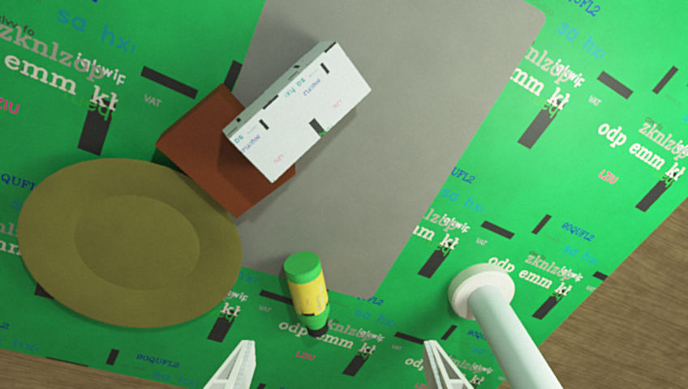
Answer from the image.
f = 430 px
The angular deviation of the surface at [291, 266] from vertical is 0 degrees.
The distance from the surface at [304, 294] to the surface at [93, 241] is 25.0 centimeters.
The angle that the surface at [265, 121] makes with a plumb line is 72 degrees.
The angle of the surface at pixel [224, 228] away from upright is 76 degrees.
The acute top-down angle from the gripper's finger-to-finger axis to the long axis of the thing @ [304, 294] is 81 degrees.
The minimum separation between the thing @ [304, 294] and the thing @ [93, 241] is 5.1 centimeters.
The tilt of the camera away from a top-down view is 31 degrees.
